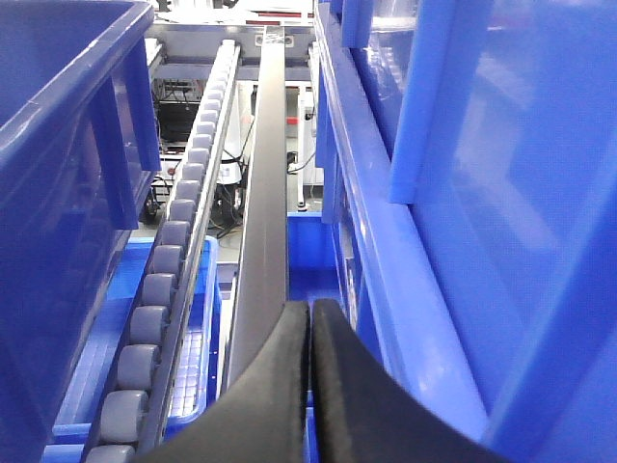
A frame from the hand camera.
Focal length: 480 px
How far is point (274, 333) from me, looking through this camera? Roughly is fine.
97 mm.
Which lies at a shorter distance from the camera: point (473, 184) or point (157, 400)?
Point (473, 184).
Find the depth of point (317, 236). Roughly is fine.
991 mm.
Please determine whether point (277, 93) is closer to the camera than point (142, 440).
No.
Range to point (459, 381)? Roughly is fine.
176 mm.
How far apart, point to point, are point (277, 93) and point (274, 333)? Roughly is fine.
760 mm.
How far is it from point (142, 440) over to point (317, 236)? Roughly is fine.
716 mm.
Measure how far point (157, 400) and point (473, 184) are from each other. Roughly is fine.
244 mm.
